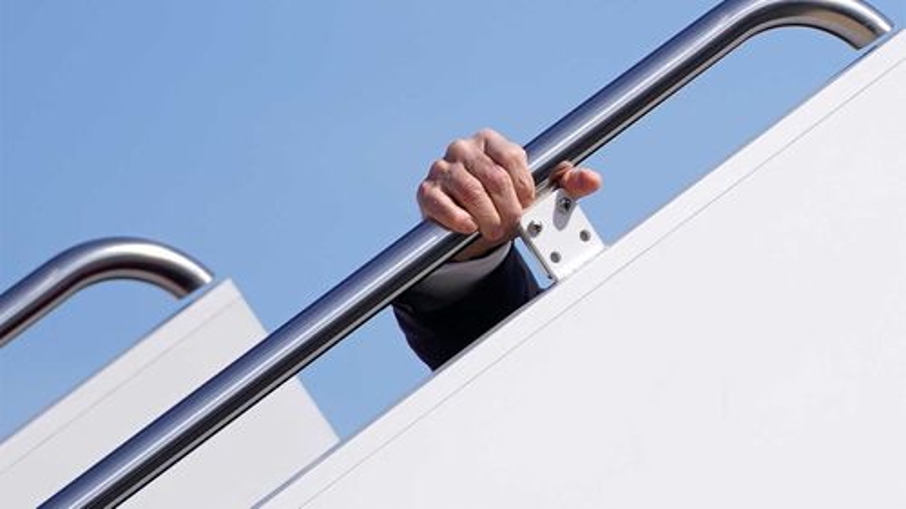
Check whether the metal bracket measures more than 0.08 metres from side to side. Format: JSON Answer: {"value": false}
I'd like the distance from the camera to the metal bracket. Measure in m. Format: JSON Answer: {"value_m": 2.37}
